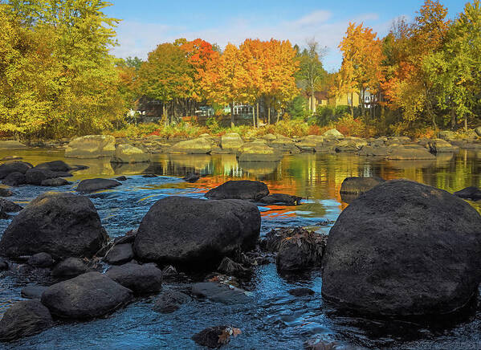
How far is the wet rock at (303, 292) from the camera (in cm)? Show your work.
Opposite edges: (288, 292), (314, 291)
True span ≈ 35.2 cm
Span in the image = √((314 − 288)² + (292 − 291)²) = 26 px
Focal length ≈ 440 px
Depth = focal length × true span ÷ span in the image = 440 × 35.2 ÷ 26 = 595.7 cm
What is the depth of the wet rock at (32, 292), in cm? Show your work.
Opposite edges: (20, 290), (45, 290)
True span ≈ 32.6 cm
Span in the image = 45 − 20 = 25 px
Depth = focal length × true span ÷ span in the image = 440 × 32.6 ÷ 25 = 573.8 cm
